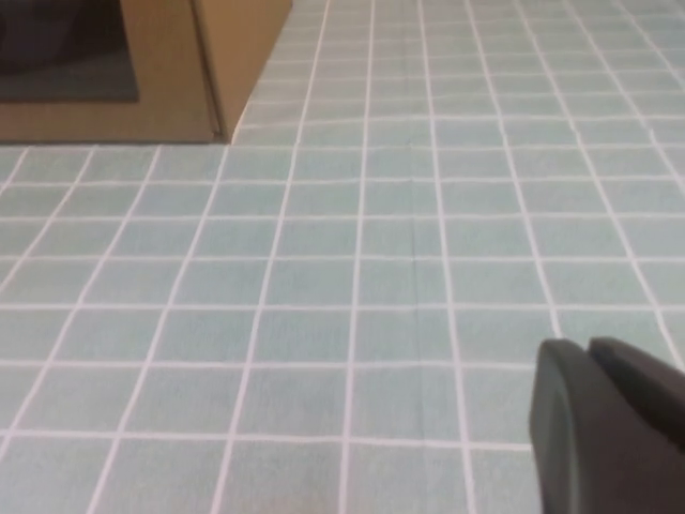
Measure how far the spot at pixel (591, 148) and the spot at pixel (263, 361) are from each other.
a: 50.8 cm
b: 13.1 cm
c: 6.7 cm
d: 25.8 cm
d
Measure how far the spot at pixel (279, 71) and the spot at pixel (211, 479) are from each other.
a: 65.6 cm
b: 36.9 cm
b
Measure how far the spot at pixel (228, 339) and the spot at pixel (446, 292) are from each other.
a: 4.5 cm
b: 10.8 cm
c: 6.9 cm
b
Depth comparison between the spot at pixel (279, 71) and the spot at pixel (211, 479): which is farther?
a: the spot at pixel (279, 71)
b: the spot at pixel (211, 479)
a
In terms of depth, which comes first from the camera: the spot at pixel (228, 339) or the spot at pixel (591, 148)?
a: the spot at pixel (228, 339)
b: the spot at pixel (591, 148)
a
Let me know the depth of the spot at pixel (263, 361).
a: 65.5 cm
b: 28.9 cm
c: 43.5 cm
b
